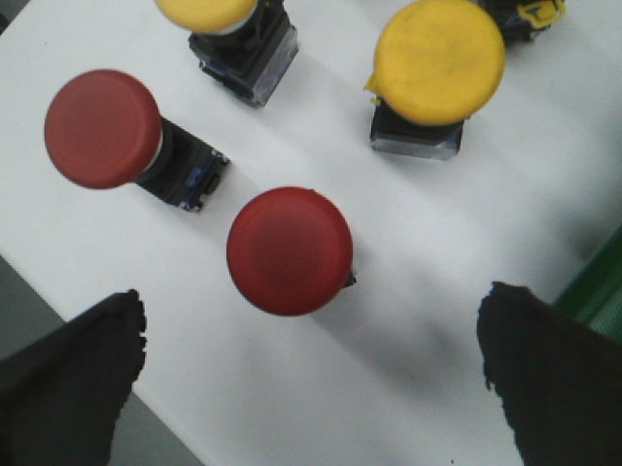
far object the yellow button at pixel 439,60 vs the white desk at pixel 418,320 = The white desk
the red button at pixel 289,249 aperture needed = 38 mm
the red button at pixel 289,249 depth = 139 mm
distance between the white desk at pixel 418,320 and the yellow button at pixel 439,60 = 112 mm
